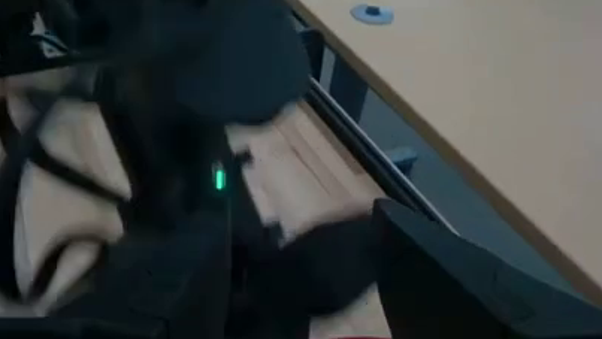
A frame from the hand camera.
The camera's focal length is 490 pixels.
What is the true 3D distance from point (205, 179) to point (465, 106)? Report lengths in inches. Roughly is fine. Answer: ~21 inches
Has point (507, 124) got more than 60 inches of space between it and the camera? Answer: nope
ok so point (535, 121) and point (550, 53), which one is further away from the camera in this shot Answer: point (550, 53)
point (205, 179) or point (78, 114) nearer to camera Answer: point (205, 179)
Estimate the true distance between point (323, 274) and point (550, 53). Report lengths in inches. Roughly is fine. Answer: ~31 inches
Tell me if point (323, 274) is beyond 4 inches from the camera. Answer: yep
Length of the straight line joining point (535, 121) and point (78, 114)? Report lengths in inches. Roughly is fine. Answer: ~24 inches
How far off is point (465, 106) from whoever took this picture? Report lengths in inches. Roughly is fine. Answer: ~26 inches
